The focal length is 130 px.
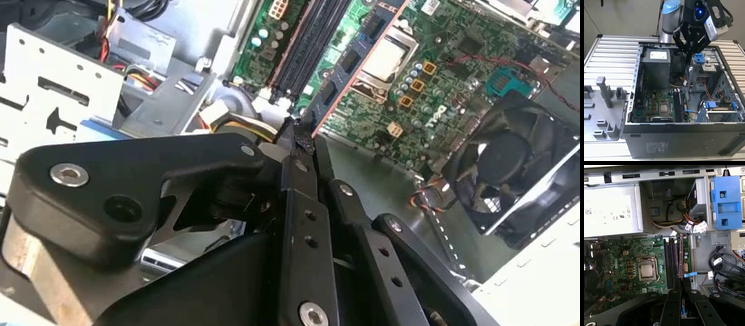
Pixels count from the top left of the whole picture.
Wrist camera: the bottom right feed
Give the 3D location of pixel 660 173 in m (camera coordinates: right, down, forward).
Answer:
(-0.006, -0.110, 0.203)

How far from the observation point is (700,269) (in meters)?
0.381

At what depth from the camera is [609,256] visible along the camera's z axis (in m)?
0.369

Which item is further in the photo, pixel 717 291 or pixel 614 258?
pixel 614 258

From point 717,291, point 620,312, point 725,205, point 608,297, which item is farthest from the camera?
point 608,297

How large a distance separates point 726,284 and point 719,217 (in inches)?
8.78

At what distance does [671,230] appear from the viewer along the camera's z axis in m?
0.368

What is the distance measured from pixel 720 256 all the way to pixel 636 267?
0.756ft

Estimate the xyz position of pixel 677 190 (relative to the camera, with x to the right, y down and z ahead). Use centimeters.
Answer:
(3.0, -12.4, 29.8)

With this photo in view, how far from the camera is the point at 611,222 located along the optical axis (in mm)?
220

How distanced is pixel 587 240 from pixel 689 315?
0.921 ft

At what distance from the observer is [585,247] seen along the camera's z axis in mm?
300

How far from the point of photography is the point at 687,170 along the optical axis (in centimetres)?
20.3

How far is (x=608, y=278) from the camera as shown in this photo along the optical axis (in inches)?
14.62

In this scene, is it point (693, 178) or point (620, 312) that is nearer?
point (620, 312)

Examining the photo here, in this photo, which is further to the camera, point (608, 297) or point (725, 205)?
point (608, 297)

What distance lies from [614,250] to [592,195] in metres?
0.178

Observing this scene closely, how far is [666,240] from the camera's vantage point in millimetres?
349

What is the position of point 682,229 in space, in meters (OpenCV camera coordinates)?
(0.050, -0.045, 0.370)

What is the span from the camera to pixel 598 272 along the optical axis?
300mm

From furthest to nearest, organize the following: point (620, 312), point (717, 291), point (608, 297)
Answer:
point (608, 297)
point (717, 291)
point (620, 312)

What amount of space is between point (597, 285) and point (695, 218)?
0.277 metres

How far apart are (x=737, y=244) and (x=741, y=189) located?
90mm
